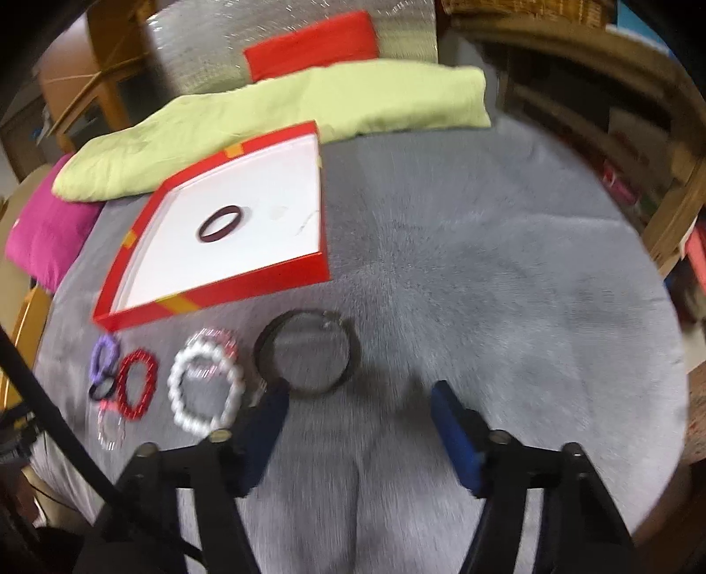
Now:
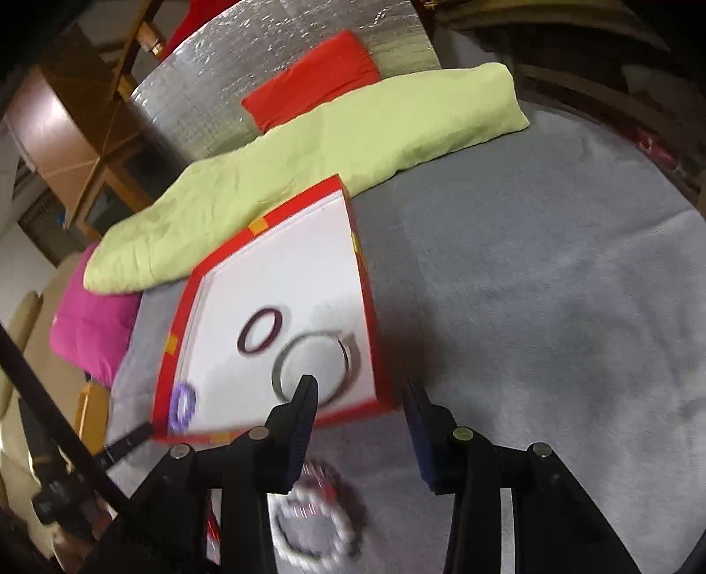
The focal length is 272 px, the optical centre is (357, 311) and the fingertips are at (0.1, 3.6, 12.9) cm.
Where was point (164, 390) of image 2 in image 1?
[113, 281]
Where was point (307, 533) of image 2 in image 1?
[205, 397]
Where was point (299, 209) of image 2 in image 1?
[274, 142]
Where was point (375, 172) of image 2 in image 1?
[338, 130]
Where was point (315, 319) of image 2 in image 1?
[273, 215]
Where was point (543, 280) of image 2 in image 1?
[450, 226]
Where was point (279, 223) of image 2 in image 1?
[253, 151]
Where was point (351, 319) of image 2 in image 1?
[304, 217]
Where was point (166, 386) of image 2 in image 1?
[116, 277]
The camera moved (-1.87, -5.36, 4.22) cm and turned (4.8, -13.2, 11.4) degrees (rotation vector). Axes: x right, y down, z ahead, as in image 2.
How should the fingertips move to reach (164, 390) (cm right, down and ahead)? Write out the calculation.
In image 1: (113, 281)
Lens distortion: too large to triangulate
Estimated depth ≈ 24.9 cm
Right of the camera ≈ -22.6 cm
Down from the camera ≈ 9.3 cm
From the fingertips = (right, down, depth) − fingertips = (-22.6, 9.3, 24.9) − (0.1, 3.6, 12.9) = (-22.7, 5.7, 12.0) cm
Would the fingertips close on that exact spot? no
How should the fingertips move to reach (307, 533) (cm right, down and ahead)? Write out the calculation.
In image 1: (205, 397)
Lens distortion: too large to triangulate
Estimated depth ≈ 12.6 cm
Right of the camera ≈ -3.2 cm
Down from the camera ≈ 14.0 cm
From the fingertips = (right, down, depth) − fingertips = (-3.2, 14.0, 12.6) − (0.1, 3.6, 12.9) = (-3.3, 10.4, -0.3) cm
Would the fingertips close on that exact spot? no
